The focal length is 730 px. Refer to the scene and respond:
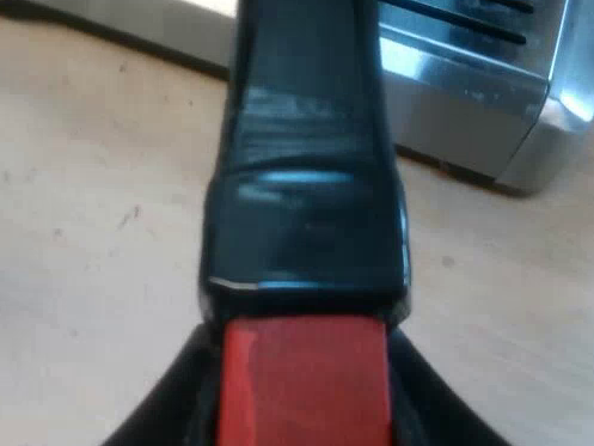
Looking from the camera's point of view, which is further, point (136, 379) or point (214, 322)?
point (136, 379)

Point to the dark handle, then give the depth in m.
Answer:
[307, 162], 0.098 m

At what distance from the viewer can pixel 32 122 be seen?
1.041ft

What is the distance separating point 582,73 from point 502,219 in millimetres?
70

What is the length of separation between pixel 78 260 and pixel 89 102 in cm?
7.4

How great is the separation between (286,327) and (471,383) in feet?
0.72

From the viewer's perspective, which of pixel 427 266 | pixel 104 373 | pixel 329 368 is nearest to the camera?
pixel 329 368

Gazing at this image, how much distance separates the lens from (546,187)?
13.00 inches

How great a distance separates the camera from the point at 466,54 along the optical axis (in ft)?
0.93

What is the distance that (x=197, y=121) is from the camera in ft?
1.07

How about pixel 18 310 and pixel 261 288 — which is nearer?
pixel 261 288

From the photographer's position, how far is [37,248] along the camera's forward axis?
29.6cm

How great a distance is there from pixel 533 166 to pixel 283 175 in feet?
0.70

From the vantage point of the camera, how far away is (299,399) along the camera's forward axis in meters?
0.09

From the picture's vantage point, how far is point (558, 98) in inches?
10.92

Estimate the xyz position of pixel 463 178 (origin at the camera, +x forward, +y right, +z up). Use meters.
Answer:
(0.328, 0.074, 0.020)

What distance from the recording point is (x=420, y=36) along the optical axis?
28.5cm

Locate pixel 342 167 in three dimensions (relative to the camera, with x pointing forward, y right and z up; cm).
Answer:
(9.8, 0.6, 0.7)
